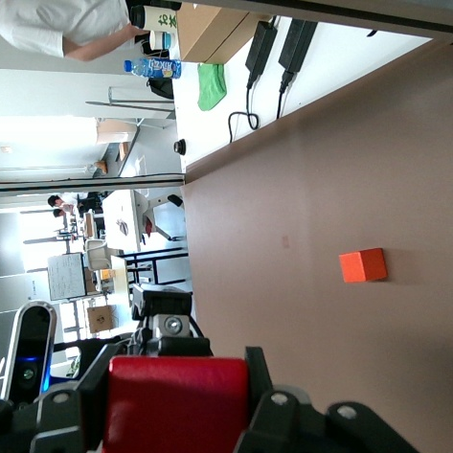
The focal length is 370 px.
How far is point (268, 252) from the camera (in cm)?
92.8
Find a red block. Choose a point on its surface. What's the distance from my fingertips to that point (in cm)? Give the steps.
Where the fingertips would meet: at (185, 366), depth ≈ 16.4 cm
Red block: at (362, 265), depth ≈ 58.4 cm
Forward = object depth - fingertip depth = 58.4 - 16.4 = 42.0 cm
Right of the fingertips ≈ 25.1 cm
Down from the fingertips ≈ -0.6 cm
Straight-line distance = sqrt(forward^2 + right^2 + down^2) = sqrt(42.0^2 + 25.1^2 + (-0.6)^2) = 48.9 cm
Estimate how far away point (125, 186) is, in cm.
133.3
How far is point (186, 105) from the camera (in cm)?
135.4
